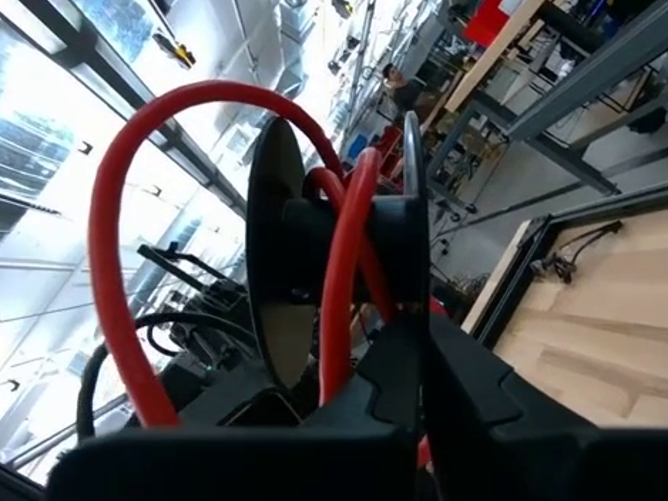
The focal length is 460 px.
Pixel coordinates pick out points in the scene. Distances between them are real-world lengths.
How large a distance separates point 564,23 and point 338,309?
2.31 metres

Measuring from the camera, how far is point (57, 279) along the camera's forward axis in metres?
3.96

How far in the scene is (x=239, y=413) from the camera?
0.19 metres

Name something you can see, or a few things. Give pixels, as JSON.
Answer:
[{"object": "thin red wire", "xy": [331, 265]}]

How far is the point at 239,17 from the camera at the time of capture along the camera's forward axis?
4.07 metres

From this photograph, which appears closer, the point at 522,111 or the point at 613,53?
the point at 613,53

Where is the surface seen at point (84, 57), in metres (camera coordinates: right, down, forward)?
(-1.009, -0.788, 1.963)

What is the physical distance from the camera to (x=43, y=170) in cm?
262.8

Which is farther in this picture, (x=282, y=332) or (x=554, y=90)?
(x=554, y=90)

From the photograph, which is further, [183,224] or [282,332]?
[183,224]

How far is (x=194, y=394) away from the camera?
0.816ft

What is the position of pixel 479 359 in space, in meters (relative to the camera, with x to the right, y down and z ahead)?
(0.024, 0.018, 0.074)

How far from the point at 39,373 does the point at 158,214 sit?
1.71 meters

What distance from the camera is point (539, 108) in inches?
67.95

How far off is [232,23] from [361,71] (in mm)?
1764

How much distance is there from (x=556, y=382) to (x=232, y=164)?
15.960 feet

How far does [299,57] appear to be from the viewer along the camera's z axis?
17.297ft

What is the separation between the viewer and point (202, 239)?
198.28 inches
